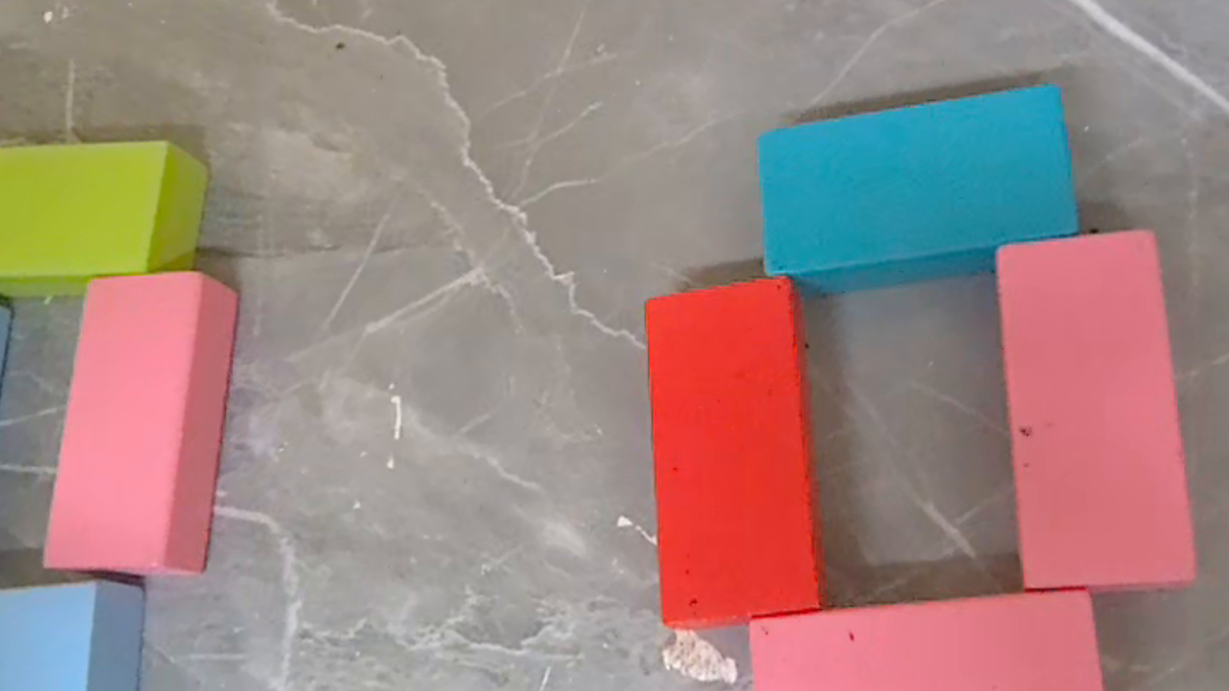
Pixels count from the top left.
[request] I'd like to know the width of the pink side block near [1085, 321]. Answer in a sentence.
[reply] The true width of the pink side block near [1085, 321] is 0.03 m.
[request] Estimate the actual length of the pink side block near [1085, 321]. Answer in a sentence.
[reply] At its longest, the pink side block near [1085, 321] measures roughly 0.06 m.
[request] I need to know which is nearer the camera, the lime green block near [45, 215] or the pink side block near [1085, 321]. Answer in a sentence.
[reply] Between the lime green block near [45, 215] and the pink side block near [1085, 321], the one that comes first in depth is the pink side block.
